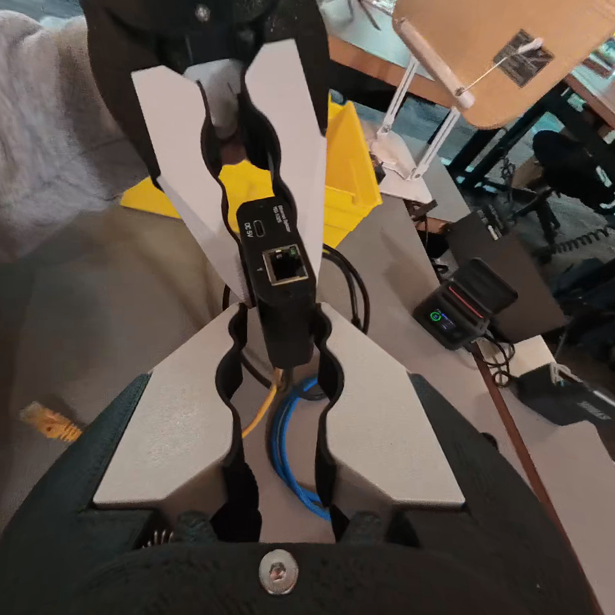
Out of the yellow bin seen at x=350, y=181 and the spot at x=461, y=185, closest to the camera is the yellow bin seen at x=350, y=181.
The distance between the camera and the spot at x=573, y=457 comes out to 45.0cm.
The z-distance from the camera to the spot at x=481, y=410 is 42.9cm.
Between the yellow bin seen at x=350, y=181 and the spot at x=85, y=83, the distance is 32.3cm.
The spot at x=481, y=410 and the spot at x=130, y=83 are 46.2cm apart.
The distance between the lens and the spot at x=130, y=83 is 13.6cm.
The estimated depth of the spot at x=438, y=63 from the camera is 54.7cm.
